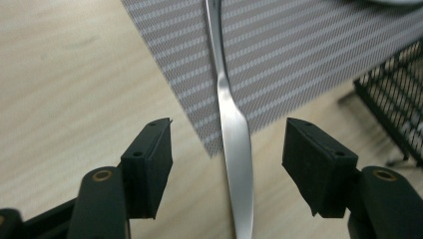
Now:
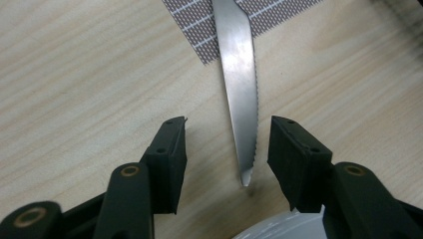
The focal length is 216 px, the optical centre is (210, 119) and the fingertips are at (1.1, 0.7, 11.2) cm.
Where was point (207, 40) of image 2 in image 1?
[207, 120]
